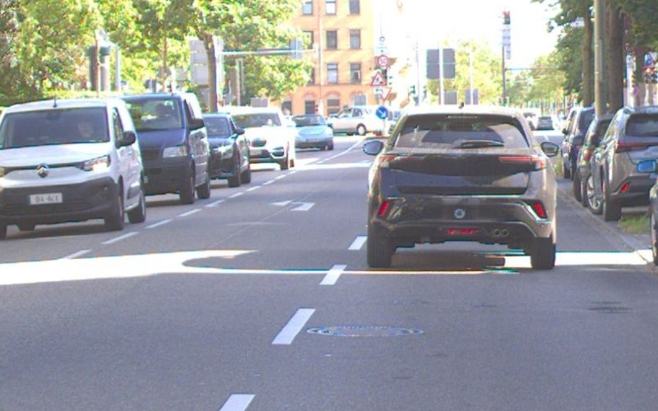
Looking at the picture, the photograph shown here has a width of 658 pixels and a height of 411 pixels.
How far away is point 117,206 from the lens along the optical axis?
36.9 meters

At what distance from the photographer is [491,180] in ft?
83.2

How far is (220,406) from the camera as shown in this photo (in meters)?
14.2

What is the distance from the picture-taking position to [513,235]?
25.8 meters

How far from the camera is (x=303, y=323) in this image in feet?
63.2

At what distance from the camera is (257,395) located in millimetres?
14638

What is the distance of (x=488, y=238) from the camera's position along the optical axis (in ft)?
85.6

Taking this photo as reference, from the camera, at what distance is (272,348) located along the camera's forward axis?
684 inches

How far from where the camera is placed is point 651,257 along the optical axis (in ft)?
90.7
